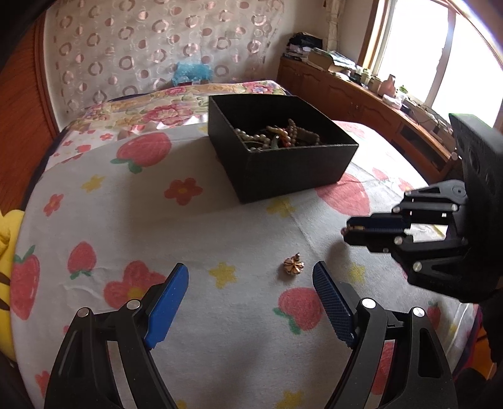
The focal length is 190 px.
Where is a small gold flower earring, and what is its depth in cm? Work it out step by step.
Pixel: (294, 266)
Edges: (289, 257), (298, 274)
Size in the image = √((298 - 289)² + (274 - 257)²) = 19 px
Actual size ≈ 1.4 cm
Depth = focal length × actual size / size in the image = 190 × 1.4 / 19 = 14.0 cm
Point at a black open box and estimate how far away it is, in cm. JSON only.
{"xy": [292, 170], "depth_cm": 15.9}
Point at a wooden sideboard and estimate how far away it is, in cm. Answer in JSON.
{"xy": [361, 97], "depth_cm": 105.2}
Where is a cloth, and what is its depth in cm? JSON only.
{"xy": [195, 238], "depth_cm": 14.5}
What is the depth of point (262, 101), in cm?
21.6
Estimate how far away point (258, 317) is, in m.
0.116
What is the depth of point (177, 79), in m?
1.404
